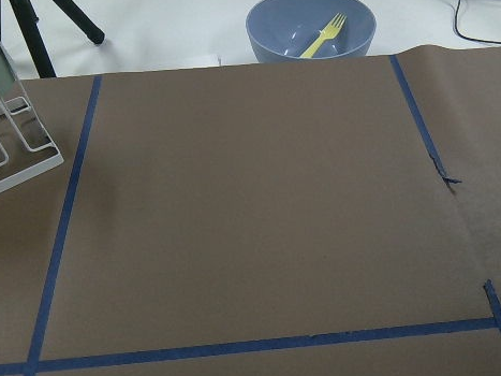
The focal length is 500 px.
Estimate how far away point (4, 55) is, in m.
0.51
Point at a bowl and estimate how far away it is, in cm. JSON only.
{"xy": [284, 23], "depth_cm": 81.4}
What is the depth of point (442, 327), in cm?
43.1
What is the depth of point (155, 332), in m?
0.43
